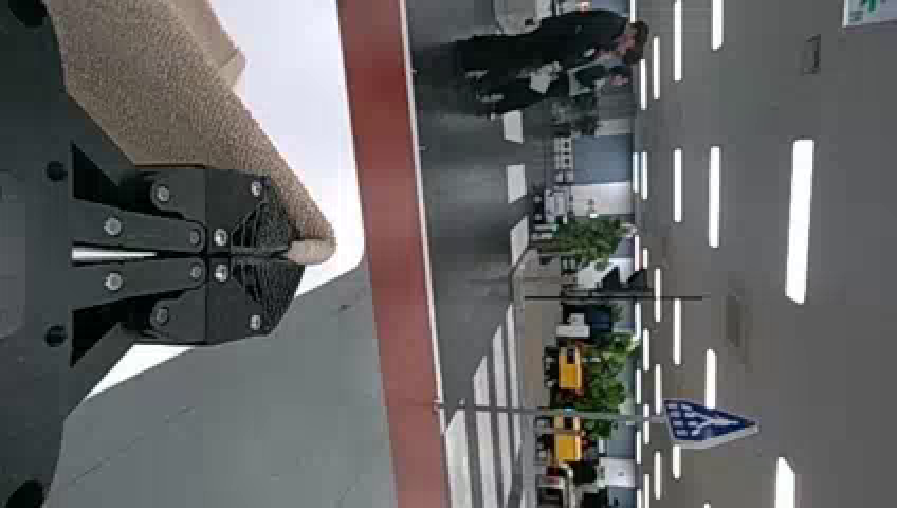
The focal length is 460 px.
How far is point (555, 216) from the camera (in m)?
9.54
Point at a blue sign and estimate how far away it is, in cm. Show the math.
Location: (705, 428)
Endpoints: (669, 424), (758, 424)
Size in the image = 758 - 669 = 89 px
Real size ≈ 50.0 cm
Depth = focal length × real size / size in the image = 460 × 50.0 / 89 = 258.4 cm
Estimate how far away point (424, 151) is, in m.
3.31
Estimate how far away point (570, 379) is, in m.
9.32
